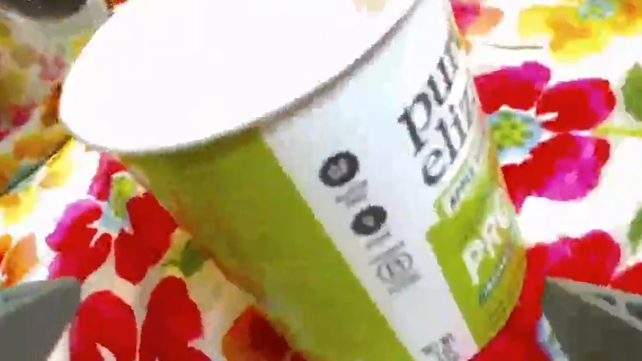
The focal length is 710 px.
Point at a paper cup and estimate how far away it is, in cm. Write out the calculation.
Position in the image: (350, 232)
Edges: (217, 262), (453, 20)
Span in pixels = sqrt((453 - 217)^2 + (262 - 20)^2) = 338 px
True span ≈ 6.6 cm
Depth = focal length * true span / span in pixels = 710 * 6.6 / 338 = 13.9 cm
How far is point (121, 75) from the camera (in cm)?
16.0
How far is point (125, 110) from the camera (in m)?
0.152
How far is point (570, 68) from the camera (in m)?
0.228
